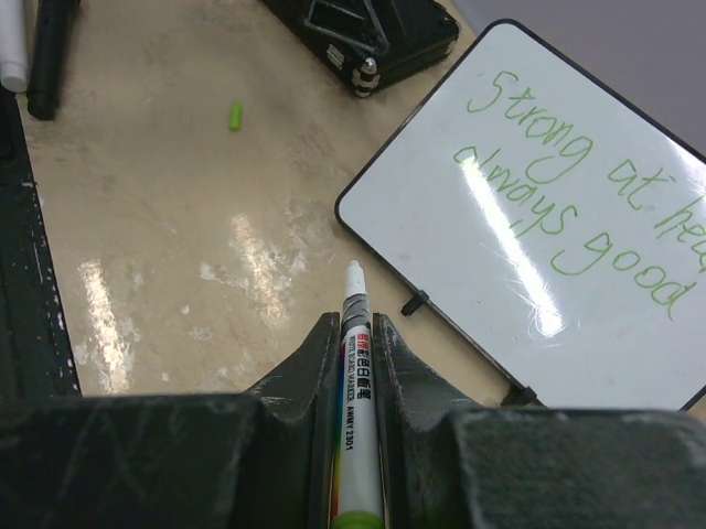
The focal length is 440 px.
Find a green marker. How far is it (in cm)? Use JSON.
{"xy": [236, 112], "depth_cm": 56.8}
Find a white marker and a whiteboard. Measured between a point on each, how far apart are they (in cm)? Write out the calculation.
White marker: at (18, 63), depth ≈ 50.4 cm
Whiteboard: at (527, 201), depth ≈ 46.7 cm
Gap in the image plane ≈ 60.6 cm
Depth gap = 50.4 − 46.7 = 3.7 cm
Total distance = √(gap in the image plane² + depth gap²) = √(60.6² + 3.7²) = 60.7 cm
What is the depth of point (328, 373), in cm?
9.5
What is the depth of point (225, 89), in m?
0.59
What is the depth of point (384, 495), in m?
0.09
